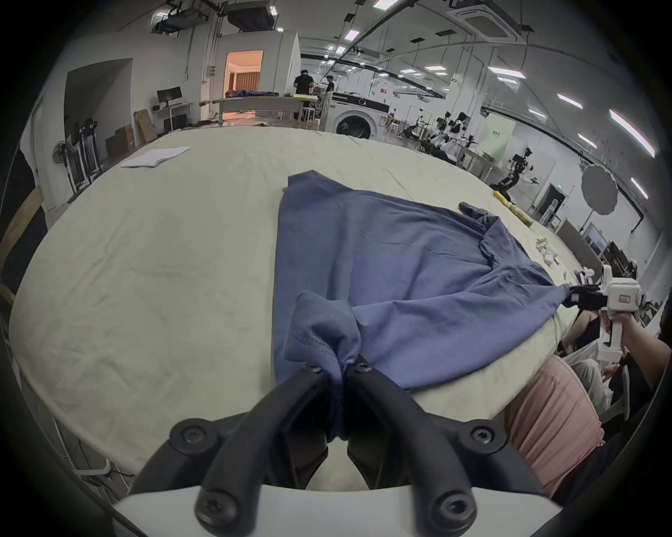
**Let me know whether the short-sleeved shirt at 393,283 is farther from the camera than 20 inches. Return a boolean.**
false

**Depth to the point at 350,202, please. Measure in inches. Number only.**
12.8

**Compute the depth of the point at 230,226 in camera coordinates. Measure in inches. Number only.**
9.3

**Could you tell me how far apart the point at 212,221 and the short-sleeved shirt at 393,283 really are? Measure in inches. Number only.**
9.9

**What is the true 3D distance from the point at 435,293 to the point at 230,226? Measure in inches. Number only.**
11.1

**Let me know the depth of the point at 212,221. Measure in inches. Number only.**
9.2

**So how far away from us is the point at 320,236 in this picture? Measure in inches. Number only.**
10.1

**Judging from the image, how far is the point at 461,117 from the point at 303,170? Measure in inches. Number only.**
213.6

